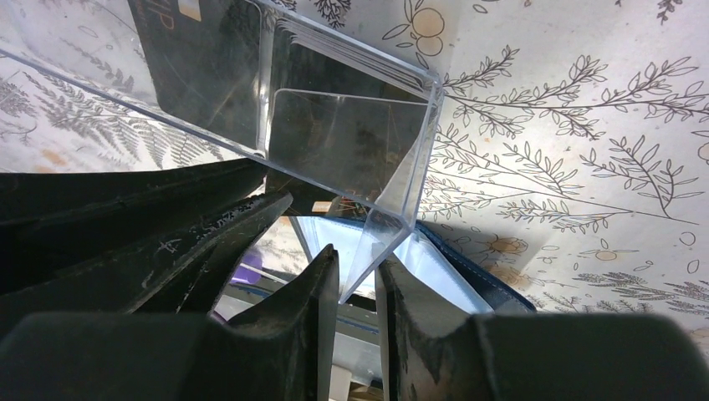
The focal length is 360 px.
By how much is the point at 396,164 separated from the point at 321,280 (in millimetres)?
52

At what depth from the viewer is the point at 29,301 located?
0.07m

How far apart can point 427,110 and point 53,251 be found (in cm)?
12.1

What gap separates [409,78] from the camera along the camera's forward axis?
130 millimetres

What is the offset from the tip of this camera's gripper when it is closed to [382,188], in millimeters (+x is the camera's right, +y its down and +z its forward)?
(10, -24, -20)

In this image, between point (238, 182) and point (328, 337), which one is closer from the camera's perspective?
point (328, 337)

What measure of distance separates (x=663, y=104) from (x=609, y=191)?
4.4 centimetres

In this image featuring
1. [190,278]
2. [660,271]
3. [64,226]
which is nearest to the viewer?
[64,226]

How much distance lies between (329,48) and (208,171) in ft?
0.20

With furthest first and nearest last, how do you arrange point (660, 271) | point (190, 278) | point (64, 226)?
point (660, 271), point (190, 278), point (64, 226)

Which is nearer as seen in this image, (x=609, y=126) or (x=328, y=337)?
(x=328, y=337)

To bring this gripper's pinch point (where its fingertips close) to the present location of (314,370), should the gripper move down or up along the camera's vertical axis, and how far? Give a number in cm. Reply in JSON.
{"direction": "down", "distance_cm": 1.8}

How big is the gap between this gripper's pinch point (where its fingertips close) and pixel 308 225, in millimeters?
82

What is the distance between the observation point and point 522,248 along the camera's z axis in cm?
20.0

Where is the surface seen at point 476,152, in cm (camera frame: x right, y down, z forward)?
(5.0, -2.2, 15.3)

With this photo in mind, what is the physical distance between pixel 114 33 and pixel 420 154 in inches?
5.78

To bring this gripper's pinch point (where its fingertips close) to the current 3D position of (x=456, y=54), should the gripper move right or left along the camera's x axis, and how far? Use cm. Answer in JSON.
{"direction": "right", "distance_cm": 3.4}

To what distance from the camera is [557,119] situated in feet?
0.42

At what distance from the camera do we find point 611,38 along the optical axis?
102mm

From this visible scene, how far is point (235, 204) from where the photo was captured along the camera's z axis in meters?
0.12

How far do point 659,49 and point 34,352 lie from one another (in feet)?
0.47

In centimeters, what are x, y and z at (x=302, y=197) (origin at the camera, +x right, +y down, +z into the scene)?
(-2.6, -0.3, 16.8)

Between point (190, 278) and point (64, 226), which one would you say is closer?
point (64, 226)

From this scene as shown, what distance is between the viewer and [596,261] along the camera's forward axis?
0.620 feet

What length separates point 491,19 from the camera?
10.8 centimetres

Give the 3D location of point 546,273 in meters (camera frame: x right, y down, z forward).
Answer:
(0.112, 0.041, 0.213)

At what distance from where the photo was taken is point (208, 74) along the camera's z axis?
155 mm
